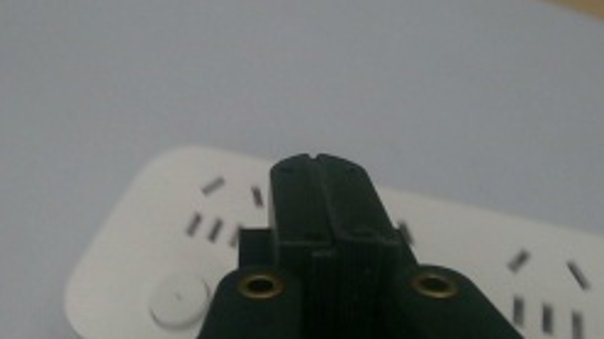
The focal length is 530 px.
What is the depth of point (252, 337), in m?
0.060
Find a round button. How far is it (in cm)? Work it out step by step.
Location: (179, 303)
Edges: (179, 276), (179, 328)
Span in pixels = 328 − 276 = 52 px
Physical span ≈ 1.3 cm
Depth = focal length × physical span ÷ span in pixels = 530 × 1.3 ÷ 52 = 13.2 cm
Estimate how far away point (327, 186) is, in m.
0.086
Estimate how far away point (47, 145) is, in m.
0.218
